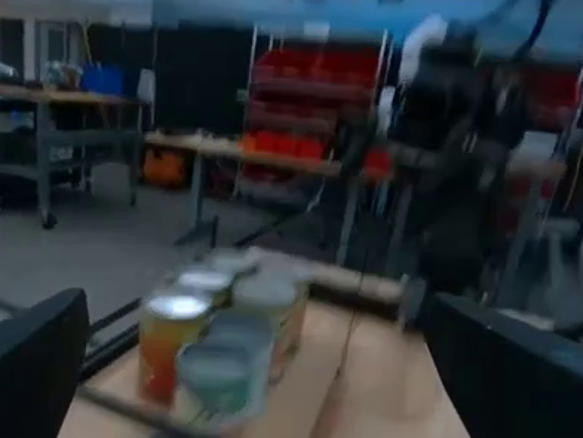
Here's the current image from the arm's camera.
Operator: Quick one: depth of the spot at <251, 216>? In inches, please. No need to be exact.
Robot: 174 in
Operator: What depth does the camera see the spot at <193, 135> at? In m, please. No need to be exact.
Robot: 3.76 m
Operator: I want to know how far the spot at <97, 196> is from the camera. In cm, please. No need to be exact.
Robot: 461 cm
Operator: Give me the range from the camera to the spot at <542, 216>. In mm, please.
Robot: 3062 mm
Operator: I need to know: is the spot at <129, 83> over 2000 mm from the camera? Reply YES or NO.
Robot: YES
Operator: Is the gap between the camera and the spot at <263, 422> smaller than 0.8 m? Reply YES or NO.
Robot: YES
